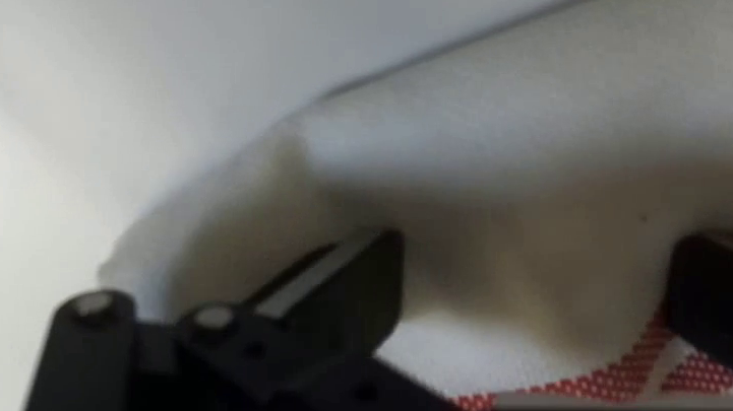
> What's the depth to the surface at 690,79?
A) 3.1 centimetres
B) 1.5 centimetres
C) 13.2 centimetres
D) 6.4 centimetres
C)
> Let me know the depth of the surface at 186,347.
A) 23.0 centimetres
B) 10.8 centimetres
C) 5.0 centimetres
B)
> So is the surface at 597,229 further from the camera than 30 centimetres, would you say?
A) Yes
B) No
B)
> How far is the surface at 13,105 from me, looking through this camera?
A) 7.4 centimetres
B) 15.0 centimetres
B)
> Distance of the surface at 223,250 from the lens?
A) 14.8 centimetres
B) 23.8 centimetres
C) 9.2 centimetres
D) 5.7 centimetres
A)
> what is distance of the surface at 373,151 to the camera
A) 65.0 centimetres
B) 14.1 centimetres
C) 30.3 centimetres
B)
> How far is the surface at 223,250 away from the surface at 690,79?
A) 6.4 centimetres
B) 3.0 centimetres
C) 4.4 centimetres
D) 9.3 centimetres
D)
